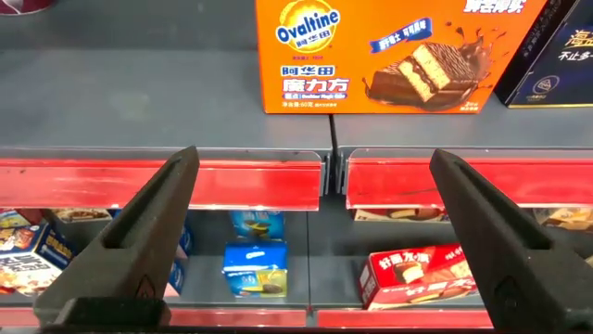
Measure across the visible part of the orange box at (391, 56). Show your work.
Actual size: about 16.9 cm
Edges: (259, 56), (511, 56)
Size in pixels = 511 - 259 = 252 px
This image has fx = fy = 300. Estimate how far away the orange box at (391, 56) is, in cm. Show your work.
Distance = focal length * actual size / size in pixels = 300 * 16.9 / 252 = 20.1 cm
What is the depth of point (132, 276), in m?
0.070
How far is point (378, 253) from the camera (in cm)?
48.0
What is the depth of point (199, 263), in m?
0.587
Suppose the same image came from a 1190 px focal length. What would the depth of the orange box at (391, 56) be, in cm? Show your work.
Distance = focal length * actual size / size in pixels = 1190 * 16.9 / 252 = 79.8 cm
